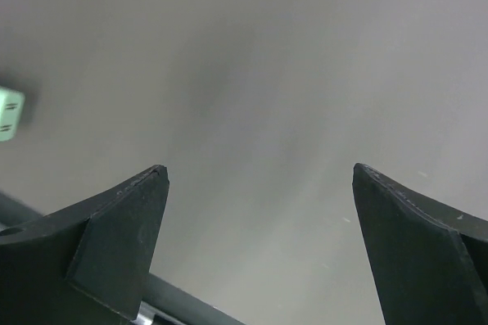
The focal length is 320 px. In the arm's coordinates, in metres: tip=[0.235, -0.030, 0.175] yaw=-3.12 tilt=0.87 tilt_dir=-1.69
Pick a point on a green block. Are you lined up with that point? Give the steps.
Green block: at (6, 101)
Spot straight below the gripper: (235, 149)
Offset right in the image ≈ -0.180 m
Offset up in the image ≈ 0.043 m
Image right, in the arm's axes = (cos(yaw), sin(yaw)) = (cos(-3.12), sin(-3.12)) = (-1.000, -0.022)
Image up, in the arm's axes = (-sin(yaw), cos(yaw)) = (0.022, -1.000)
Move = offset right × image right + offset up × image up = -0.180 × (-1.000, -0.022) + 0.043 × (0.022, -1.000) = (0.181, -0.039) m
Target = tip + move = (0.235, -0.030) + (0.181, -0.039) = (0.416, -0.069) m
Distance to move = √(0.181² + (-0.039)²) = 0.185 m
Lined up (within 0.02 m)? 0.185 ≥ 0.02, so no
